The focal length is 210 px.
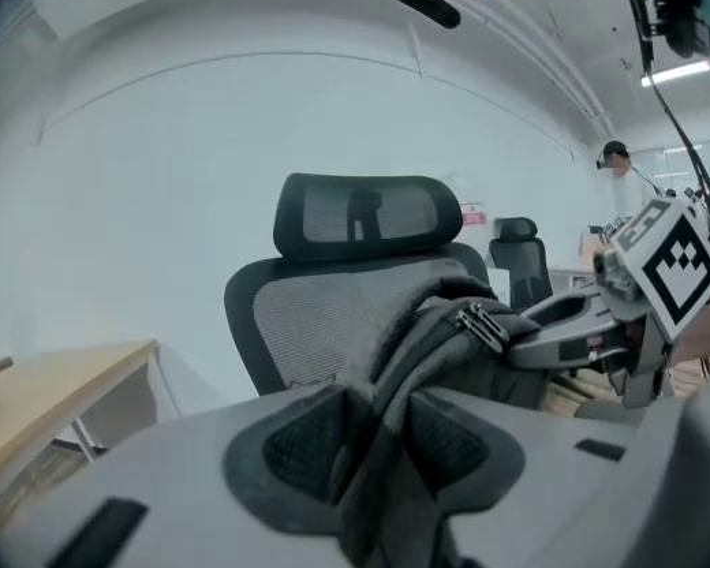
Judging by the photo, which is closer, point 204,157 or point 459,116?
point 204,157

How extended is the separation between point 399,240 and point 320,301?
183 millimetres

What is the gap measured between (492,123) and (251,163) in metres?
1.520

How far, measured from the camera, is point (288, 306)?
0.301 meters

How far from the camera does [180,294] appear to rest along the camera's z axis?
2.261 feet

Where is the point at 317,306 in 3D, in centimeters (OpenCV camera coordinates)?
(-5.6, 3.4, 30.6)

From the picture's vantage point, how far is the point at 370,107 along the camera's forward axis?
854 millimetres

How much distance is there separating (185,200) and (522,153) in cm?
203.7

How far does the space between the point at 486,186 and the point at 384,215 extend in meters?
1.057

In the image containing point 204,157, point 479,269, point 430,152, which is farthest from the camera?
point 430,152

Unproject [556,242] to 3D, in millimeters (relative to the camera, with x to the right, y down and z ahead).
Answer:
(1517, -324, 1144)

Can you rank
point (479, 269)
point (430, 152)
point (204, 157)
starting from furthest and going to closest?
point (430, 152) → point (204, 157) → point (479, 269)

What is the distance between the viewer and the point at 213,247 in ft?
2.367

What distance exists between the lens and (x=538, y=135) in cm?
115.9

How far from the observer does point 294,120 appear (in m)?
0.777

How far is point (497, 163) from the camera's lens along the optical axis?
1.028 metres

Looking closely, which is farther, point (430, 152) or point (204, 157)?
point (430, 152)

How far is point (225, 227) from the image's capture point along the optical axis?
2.403ft

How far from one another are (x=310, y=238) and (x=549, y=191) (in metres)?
1.909

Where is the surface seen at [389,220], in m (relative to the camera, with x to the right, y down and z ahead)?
(0.064, -0.119, 0.371)

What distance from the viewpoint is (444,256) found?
39.8cm

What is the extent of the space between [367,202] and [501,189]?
3.922ft
